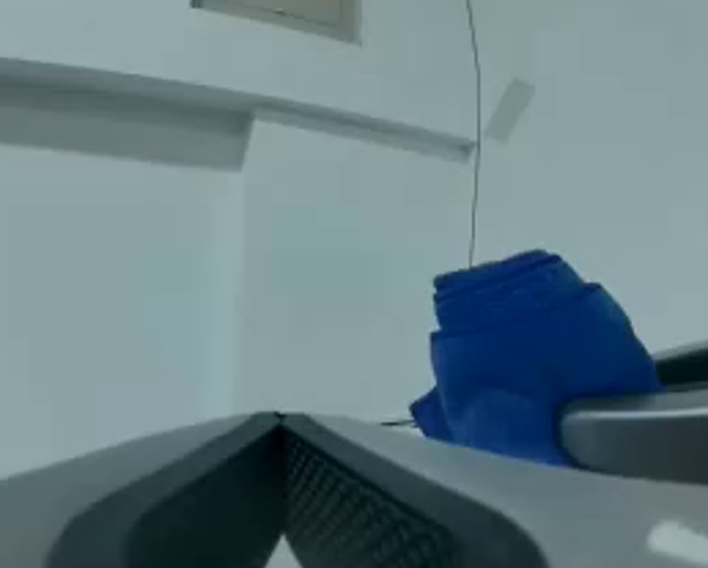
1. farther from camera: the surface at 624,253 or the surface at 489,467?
surface at 624,253
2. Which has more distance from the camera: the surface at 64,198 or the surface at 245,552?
surface at 64,198
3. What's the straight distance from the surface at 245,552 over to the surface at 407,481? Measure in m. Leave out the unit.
0.049
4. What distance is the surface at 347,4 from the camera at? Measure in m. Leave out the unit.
0.970
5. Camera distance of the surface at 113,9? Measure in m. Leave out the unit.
0.667
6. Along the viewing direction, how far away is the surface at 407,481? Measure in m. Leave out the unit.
0.082
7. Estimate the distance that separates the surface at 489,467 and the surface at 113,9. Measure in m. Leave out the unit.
1.006
